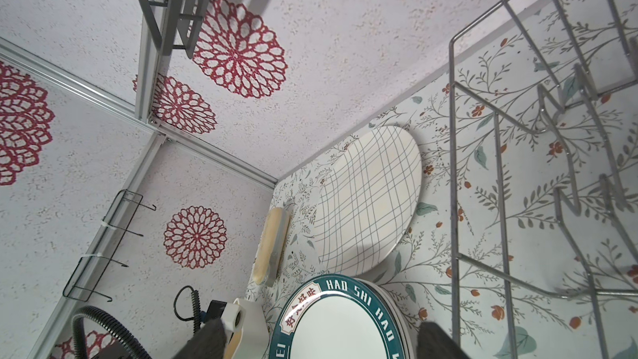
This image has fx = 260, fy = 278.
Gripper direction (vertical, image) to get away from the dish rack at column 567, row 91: down.
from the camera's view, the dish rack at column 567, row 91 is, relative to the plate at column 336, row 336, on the right.
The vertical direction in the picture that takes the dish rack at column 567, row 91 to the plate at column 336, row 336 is down.
